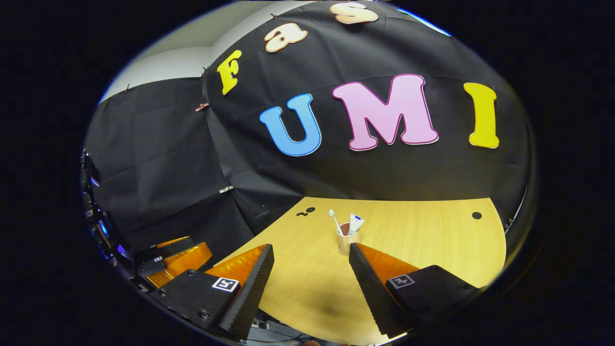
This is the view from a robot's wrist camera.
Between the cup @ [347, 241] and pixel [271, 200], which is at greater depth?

pixel [271, 200]

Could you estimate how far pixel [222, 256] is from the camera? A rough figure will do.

approx. 94 centimetres

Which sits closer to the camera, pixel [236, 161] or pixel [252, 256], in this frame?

pixel [252, 256]

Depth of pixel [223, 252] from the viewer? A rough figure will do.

approx. 96 centimetres

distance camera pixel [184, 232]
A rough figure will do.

approx. 79 centimetres

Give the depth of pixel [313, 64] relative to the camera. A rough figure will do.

approx. 45 centimetres

